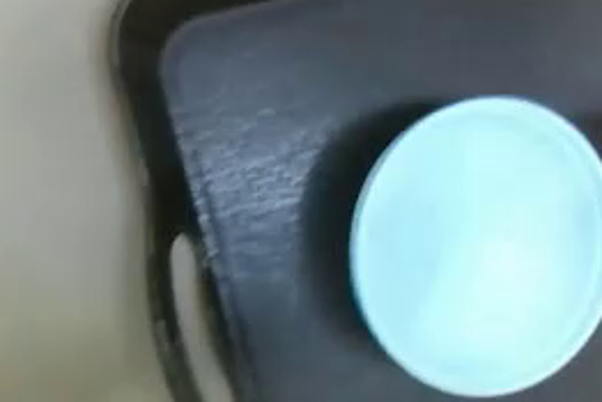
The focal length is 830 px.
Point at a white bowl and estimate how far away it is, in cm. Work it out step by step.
Pixel: (483, 237)
Opposite edges: (484, 99), (484, 396)
Apparent size = 396 - 99 = 297 px
Physical size ≈ 12.4 cm
Depth = focal length · physical size / apparent size = 830 · 12.4 / 297 = 34.7 cm
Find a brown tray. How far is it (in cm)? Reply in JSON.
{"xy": [274, 65], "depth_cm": 34.7}
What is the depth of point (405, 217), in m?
0.33
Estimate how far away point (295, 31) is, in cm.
34.9
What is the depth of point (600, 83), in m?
0.39
